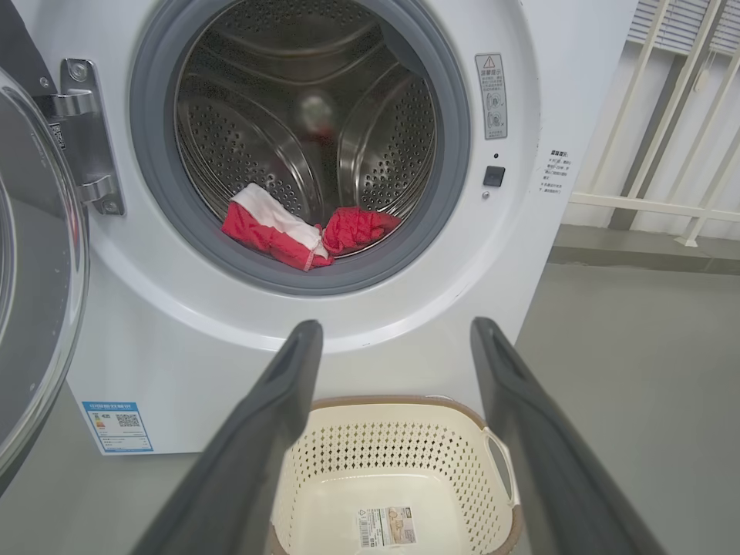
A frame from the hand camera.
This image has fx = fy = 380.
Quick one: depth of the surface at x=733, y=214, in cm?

141.2 cm

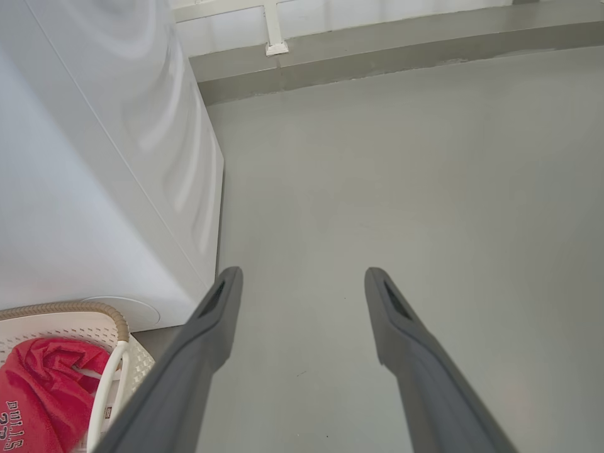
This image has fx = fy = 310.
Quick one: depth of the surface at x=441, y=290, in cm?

44.9 cm

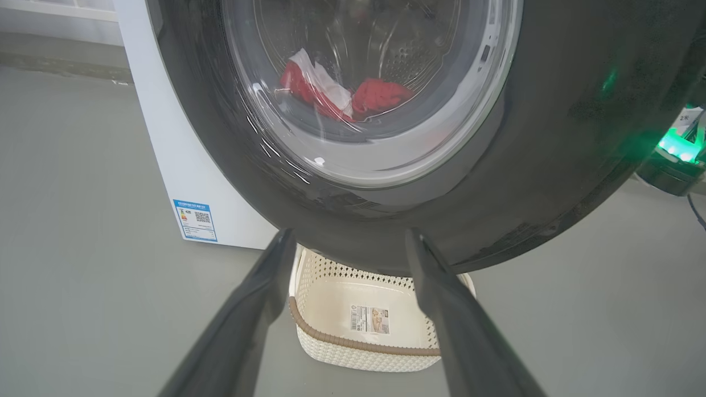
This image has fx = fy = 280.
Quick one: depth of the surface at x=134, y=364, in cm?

41.7 cm

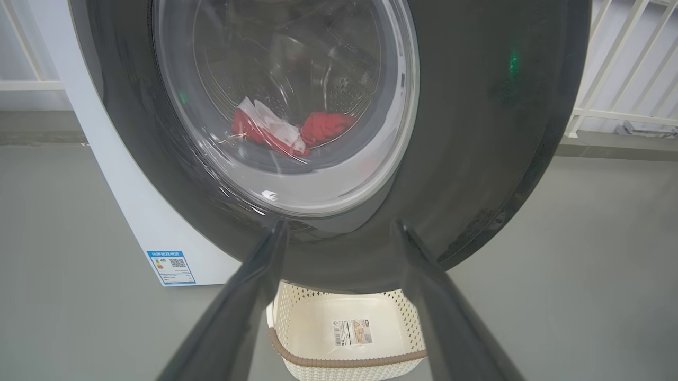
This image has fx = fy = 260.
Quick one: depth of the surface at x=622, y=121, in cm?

144.1 cm

